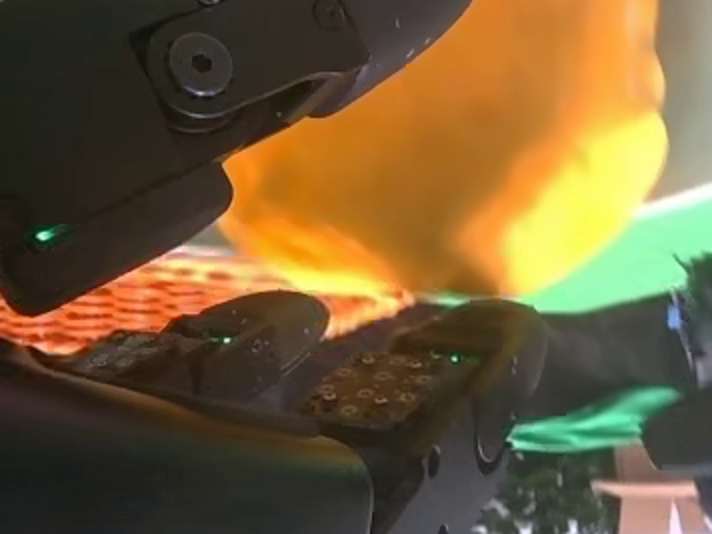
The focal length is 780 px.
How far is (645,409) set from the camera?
1.133m

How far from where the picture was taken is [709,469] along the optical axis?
0.236 meters

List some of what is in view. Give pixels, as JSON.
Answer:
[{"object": "bread", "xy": [513, 159]}]

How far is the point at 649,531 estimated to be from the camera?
2.436 metres

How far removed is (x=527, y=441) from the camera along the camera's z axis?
3.634ft

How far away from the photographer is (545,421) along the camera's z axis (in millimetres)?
1073

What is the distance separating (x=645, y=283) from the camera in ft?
2.139

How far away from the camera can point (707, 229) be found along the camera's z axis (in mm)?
497

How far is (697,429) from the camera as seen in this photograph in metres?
0.239
